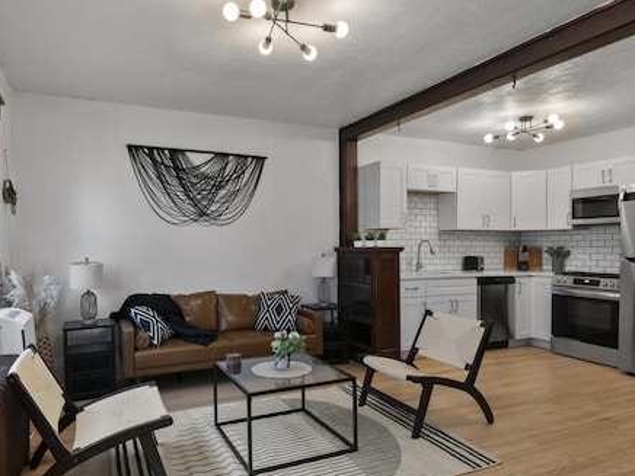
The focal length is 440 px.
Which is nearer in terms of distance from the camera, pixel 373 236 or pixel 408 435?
pixel 408 435

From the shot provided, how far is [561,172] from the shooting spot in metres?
5.88

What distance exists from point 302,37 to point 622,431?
3.50 m

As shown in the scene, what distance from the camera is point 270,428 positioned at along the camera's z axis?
305cm

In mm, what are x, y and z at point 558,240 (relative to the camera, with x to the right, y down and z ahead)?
(3188, 38, 6321)

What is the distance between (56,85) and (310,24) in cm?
240

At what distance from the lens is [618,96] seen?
453 centimetres

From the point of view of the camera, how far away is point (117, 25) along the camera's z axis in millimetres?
2678

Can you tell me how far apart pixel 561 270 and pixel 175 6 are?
5667 millimetres

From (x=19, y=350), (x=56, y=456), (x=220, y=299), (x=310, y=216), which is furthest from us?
(x=310, y=216)

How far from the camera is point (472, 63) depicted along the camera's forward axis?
356cm

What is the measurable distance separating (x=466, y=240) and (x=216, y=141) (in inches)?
148

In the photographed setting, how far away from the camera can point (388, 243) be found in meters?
5.77

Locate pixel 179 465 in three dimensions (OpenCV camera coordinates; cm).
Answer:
(-83, 135, 253)

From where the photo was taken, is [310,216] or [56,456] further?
[310,216]

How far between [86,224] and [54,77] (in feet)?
4.42

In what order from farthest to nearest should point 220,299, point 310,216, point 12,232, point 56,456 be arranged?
point 310,216 → point 220,299 → point 12,232 → point 56,456

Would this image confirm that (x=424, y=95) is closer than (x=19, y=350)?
No

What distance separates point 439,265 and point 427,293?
105 centimetres

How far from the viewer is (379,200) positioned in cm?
528

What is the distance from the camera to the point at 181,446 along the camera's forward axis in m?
2.76

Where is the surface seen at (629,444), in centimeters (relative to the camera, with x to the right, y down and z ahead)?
(199, 133, 310)

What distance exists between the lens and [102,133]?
13.4 ft
